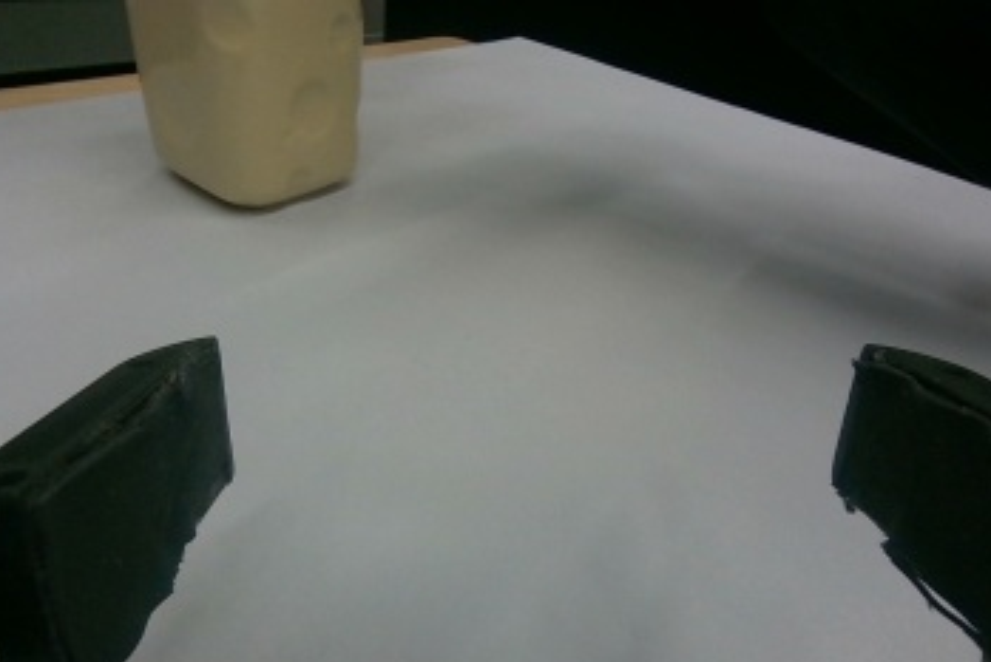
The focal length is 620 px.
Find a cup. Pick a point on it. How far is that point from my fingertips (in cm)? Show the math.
Where the fingertips would meet: at (526, 382), depth ≈ 11.4 cm
Cup: at (254, 92), depth ≈ 25.9 cm
Forward = object depth - fingertip depth = 25.9 - 11.4 = 14.5 cm
Right of the fingertips ≈ -10.3 cm
Down from the fingertips ≈ -11.3 cm
Total distance = √(forward² + right² + down²) = √(14.5² + (-10.3)² + (-11.3)²) = 21.1 cm
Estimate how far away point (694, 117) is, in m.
0.517
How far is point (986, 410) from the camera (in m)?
0.068
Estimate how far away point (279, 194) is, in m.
0.296
